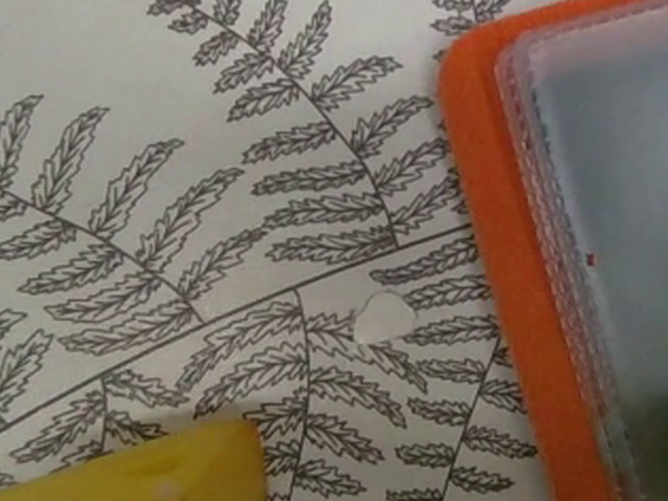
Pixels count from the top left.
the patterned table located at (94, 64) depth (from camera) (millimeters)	104
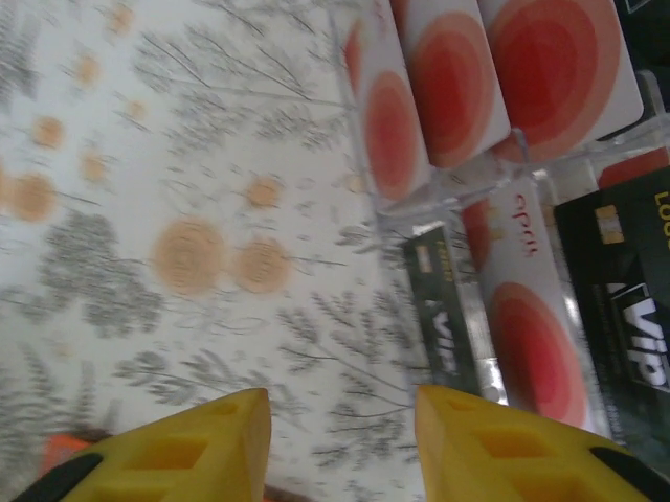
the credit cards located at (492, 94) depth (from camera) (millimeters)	130
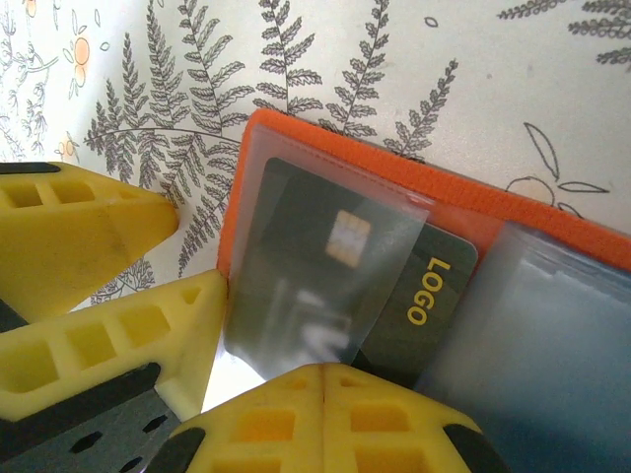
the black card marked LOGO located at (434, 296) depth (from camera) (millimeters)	80
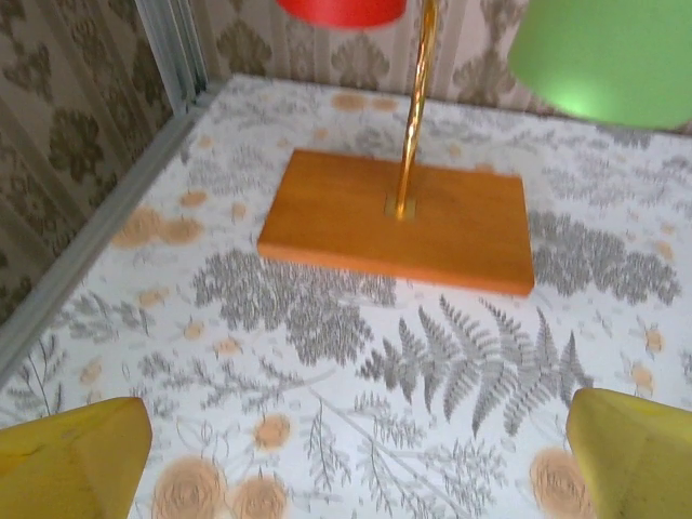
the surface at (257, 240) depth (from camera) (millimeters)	330
